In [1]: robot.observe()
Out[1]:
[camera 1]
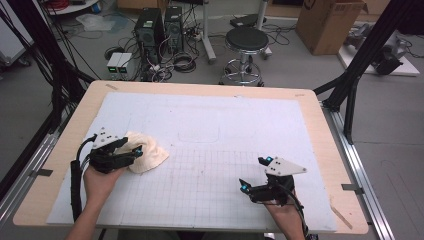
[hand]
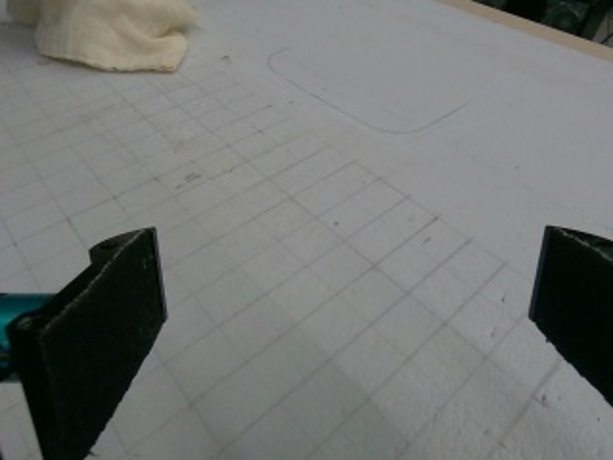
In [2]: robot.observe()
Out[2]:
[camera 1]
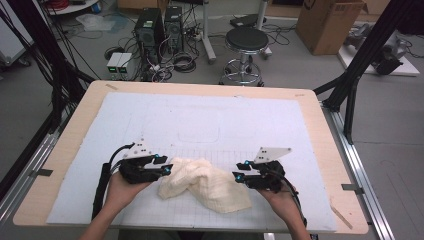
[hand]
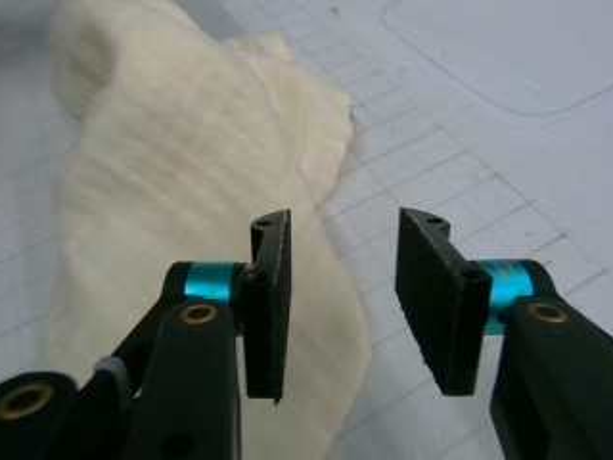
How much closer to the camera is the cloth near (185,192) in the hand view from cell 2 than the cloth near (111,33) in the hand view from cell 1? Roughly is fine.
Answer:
5 inches
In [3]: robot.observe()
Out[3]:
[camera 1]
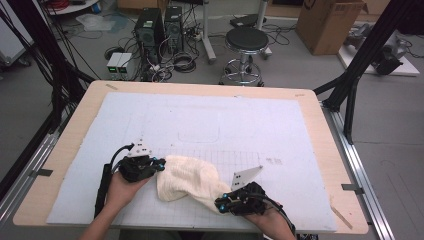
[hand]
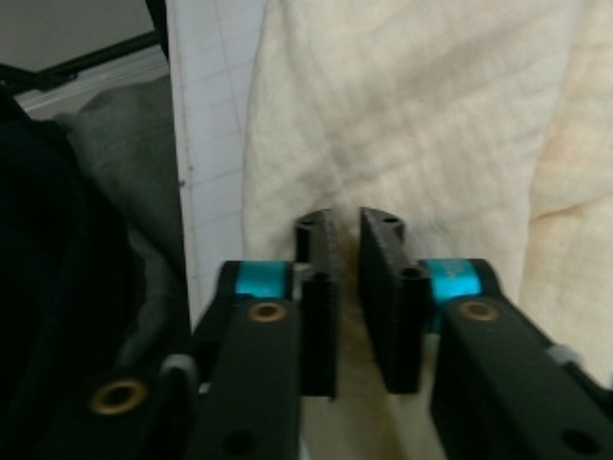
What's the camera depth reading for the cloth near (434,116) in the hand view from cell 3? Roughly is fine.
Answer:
5 inches
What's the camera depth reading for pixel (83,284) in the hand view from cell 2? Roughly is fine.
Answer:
7 inches
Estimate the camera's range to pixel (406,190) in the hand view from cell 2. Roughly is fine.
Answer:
7 inches
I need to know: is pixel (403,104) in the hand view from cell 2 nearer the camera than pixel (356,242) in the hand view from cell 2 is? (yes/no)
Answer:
No
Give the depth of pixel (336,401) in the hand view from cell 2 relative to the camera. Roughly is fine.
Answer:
6 inches
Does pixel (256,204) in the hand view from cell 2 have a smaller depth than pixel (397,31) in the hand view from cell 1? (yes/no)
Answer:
Yes
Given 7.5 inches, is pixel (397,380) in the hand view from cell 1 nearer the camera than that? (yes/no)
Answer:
Yes
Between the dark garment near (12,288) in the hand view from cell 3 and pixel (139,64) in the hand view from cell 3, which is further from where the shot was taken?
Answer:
Pixel (139,64) in the hand view from cell 3
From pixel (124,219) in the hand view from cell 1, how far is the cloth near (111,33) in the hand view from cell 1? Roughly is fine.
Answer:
7 inches
